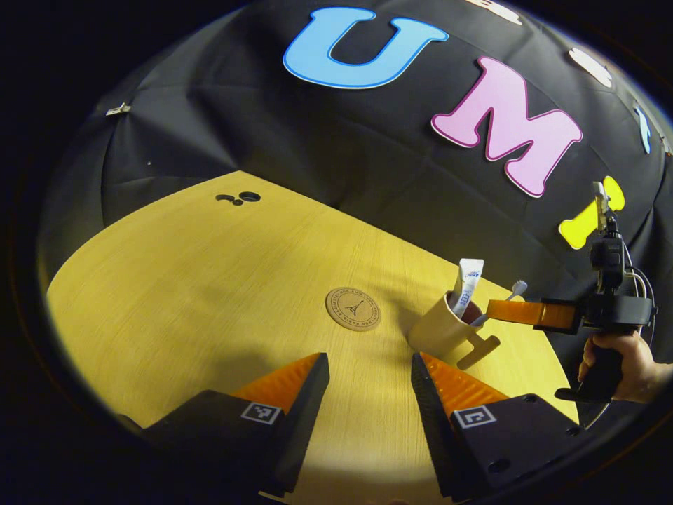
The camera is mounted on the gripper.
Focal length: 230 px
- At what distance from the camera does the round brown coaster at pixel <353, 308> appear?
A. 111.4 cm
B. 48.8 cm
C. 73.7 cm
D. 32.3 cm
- D
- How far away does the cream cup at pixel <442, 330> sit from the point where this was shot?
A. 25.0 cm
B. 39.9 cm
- A
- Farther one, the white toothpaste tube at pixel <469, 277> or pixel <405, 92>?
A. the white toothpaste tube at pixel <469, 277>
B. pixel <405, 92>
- B
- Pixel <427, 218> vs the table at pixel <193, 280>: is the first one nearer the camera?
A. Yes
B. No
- B
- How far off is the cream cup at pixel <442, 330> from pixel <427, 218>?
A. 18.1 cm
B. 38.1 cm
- B
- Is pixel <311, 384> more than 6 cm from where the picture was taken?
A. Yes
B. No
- A
